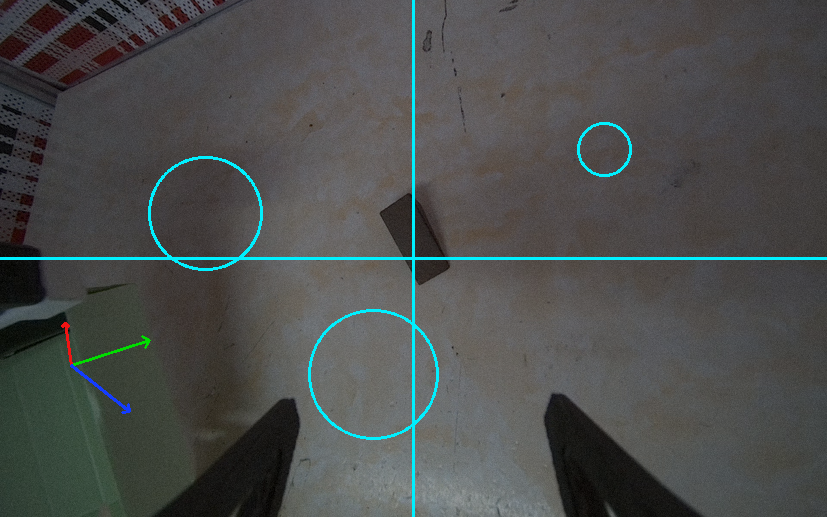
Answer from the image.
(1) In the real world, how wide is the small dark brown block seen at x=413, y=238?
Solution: about 3.1 cm
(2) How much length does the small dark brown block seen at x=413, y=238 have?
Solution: about 6.4 cm
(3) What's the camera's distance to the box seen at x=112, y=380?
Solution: about 20.2 cm
